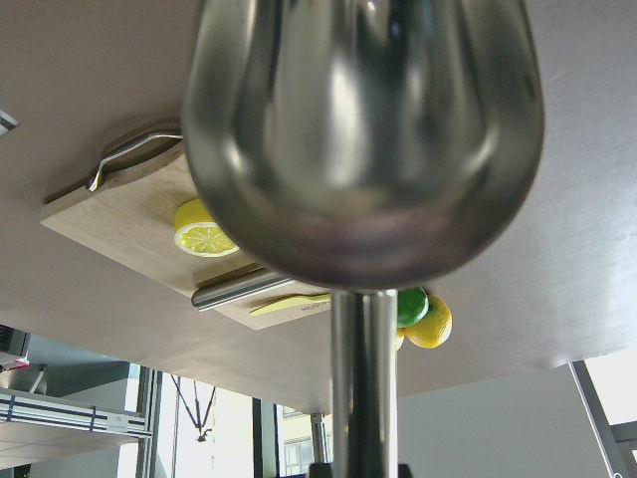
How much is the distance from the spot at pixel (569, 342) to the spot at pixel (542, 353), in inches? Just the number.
2.7

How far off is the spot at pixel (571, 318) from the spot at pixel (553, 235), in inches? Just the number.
12.8

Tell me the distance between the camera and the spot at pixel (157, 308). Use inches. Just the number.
23.0

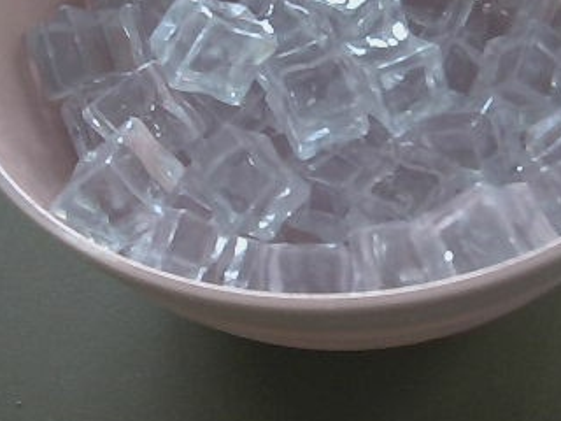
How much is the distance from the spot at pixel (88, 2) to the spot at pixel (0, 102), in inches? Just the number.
2.1

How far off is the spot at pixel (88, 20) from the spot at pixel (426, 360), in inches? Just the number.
5.6

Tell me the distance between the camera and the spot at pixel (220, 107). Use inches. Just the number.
8.9

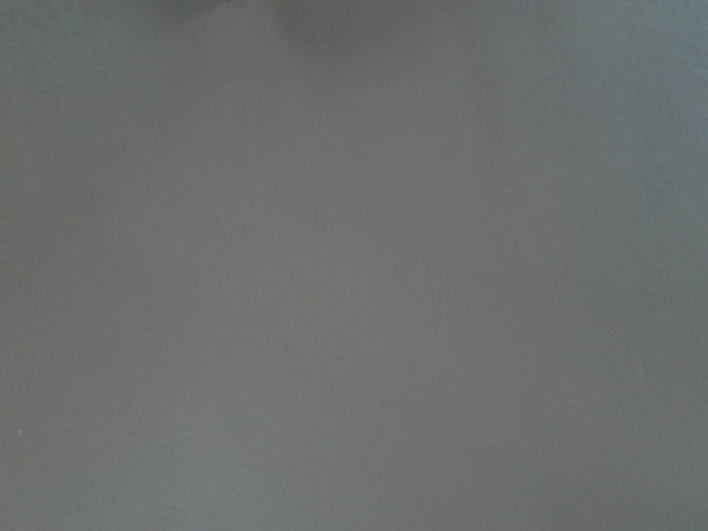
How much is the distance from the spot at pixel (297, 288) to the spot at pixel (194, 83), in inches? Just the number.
5.6

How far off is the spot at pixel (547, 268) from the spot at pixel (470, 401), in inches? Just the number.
3.8

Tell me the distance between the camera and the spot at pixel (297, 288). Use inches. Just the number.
13.0

